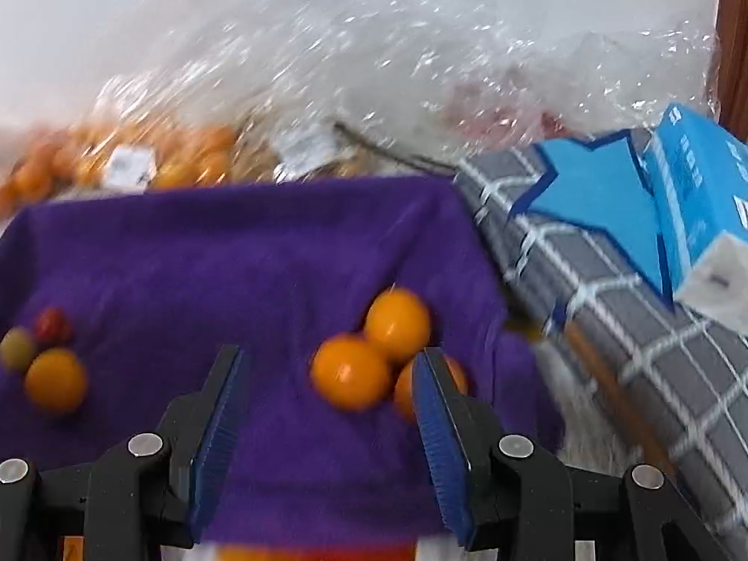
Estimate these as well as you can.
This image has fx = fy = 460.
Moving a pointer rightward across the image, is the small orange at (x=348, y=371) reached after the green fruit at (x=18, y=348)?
Yes.

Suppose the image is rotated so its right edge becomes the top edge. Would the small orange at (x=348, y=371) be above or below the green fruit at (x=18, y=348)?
Above.

